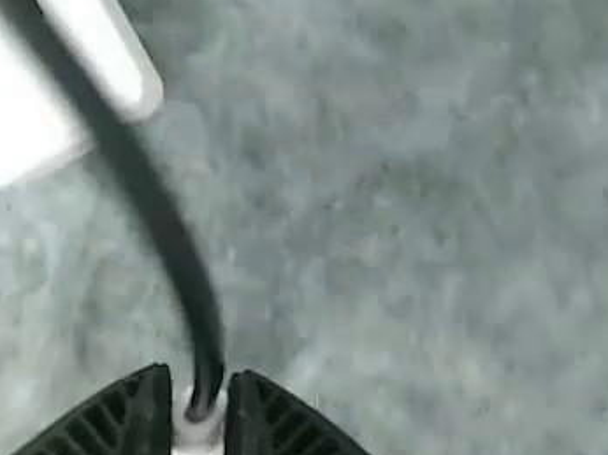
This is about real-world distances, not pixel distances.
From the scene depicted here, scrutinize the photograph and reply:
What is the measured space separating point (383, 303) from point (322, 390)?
0.068 feet

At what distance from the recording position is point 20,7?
11.4cm

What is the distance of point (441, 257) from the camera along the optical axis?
14.6 centimetres

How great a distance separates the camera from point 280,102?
5.47 inches

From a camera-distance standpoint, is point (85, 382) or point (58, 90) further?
point (85, 382)

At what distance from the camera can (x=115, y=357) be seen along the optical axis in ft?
0.483

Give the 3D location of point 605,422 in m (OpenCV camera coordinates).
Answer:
(0.057, 0.037, 0.154)

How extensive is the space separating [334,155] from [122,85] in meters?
0.042

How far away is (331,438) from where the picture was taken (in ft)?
0.362

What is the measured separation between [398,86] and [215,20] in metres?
0.033

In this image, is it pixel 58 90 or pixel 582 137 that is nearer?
pixel 58 90

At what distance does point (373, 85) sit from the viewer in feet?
0.456

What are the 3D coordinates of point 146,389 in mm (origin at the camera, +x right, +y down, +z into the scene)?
(-24, 25, 118)

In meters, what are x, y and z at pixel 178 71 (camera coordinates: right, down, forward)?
(-0.022, -0.027, 0.137)

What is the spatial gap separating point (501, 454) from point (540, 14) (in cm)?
8.1

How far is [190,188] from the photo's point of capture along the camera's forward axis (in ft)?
0.464

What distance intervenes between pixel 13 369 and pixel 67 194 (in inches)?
1.42

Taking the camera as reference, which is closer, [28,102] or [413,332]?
[28,102]

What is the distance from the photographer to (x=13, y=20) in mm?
114

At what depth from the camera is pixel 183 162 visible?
0.140 meters

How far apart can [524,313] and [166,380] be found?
0.222ft
